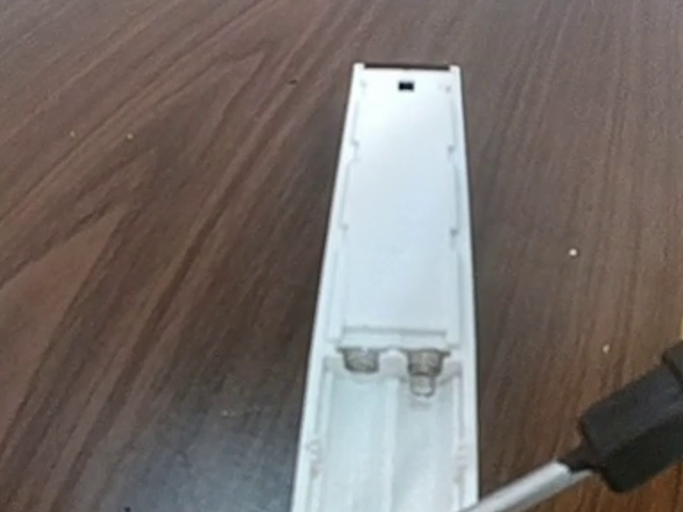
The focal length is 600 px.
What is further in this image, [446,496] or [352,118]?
[352,118]

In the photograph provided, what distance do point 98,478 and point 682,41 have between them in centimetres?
30.3

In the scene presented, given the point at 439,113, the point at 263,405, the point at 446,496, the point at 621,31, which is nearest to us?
the point at 446,496

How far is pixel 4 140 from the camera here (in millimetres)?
168

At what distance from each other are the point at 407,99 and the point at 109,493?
0.117 m

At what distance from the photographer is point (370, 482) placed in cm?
9.3

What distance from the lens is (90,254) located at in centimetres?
14.2

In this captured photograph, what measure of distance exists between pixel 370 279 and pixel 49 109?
0.131 m

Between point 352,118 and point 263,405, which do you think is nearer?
point 263,405

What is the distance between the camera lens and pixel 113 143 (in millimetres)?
169

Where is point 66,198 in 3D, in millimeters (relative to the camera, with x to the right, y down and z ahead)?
(-75, -17, 153)

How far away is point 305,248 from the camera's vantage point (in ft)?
0.484

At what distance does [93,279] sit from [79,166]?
4.3cm

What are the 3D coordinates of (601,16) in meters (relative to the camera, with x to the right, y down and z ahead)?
(0.122, -0.118, 0.255)

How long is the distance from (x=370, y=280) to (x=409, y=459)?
35 millimetres

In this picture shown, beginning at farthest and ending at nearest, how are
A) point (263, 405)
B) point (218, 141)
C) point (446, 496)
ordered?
1. point (218, 141)
2. point (263, 405)
3. point (446, 496)

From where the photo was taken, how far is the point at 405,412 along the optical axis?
3.99 inches

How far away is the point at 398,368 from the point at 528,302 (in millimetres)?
53

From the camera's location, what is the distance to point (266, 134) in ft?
0.571

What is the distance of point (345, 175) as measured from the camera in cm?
13.4

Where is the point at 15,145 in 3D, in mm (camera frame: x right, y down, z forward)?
(-101, -36, 167)

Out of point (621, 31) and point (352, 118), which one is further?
point (621, 31)

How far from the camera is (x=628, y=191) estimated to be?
0.173 m
